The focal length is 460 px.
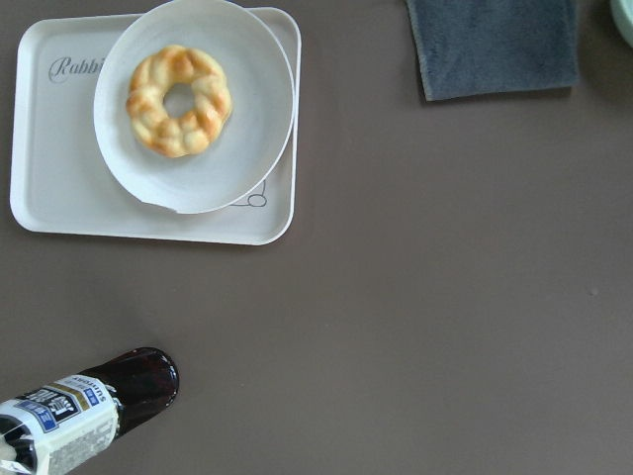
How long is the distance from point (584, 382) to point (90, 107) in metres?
0.531

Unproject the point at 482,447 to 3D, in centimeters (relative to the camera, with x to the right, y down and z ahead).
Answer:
(14.1, 18.1, 39.1)

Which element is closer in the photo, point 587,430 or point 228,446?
point 587,430

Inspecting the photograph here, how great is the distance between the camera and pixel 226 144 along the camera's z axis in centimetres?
43.7

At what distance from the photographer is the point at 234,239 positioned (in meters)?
0.434

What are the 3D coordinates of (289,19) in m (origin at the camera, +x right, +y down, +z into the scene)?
(-0.026, -0.199, 0.420)

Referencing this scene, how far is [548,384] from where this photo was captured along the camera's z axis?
0.382 m

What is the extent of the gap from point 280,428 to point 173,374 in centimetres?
11.5

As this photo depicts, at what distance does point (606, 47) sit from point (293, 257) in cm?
32.0

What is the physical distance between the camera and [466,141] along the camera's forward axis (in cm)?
39.8

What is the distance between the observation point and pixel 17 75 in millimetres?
480

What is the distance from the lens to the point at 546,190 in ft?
1.259

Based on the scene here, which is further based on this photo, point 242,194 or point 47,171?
point 47,171

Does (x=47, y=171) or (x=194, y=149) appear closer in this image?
(x=194, y=149)

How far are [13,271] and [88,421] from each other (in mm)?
257

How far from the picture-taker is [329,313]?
42.0 cm

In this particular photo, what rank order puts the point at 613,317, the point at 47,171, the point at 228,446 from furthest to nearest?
the point at 47,171 → the point at 228,446 → the point at 613,317

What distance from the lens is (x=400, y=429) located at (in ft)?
1.330

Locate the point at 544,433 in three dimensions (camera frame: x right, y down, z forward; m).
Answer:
(0.190, 0.166, 0.382)

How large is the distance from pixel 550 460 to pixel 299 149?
34.5 centimetres

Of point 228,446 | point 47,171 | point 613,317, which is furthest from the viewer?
point 47,171

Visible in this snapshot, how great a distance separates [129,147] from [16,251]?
0.576 ft

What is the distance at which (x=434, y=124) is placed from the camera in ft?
1.323
